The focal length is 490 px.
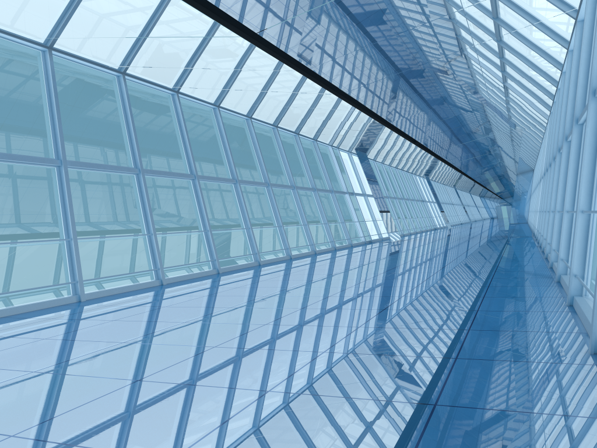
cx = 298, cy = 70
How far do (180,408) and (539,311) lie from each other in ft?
12.5

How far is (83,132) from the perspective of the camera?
49.6 metres

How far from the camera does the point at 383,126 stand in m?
14.6

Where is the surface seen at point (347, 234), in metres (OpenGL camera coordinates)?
(2.02, -6.73, -20.27)

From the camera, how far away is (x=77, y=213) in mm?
46874

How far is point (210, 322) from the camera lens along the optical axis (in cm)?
540

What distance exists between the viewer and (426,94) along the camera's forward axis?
12078mm

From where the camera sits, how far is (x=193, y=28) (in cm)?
689

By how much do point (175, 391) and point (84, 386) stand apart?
2.31 feet

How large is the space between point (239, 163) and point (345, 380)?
123ft

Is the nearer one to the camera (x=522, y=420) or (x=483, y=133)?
(x=522, y=420)

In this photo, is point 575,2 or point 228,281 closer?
point 575,2

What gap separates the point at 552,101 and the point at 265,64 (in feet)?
40.1

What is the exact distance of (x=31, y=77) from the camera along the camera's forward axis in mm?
52891

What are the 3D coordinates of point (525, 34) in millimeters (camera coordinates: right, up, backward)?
(4458, 694, -9689)

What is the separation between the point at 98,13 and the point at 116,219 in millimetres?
42975

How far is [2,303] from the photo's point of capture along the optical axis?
1829 inches

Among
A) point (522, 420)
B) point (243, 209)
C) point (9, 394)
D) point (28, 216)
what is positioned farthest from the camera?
point (28, 216)

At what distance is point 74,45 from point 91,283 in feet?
141

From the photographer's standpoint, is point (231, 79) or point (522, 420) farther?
point (231, 79)

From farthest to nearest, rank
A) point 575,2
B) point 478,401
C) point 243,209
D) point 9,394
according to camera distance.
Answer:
point 243,209 → point 575,2 → point 9,394 → point 478,401

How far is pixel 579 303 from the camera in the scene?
15.8 ft

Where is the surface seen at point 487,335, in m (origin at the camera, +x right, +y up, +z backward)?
(1.58, -2.22, -4.12)
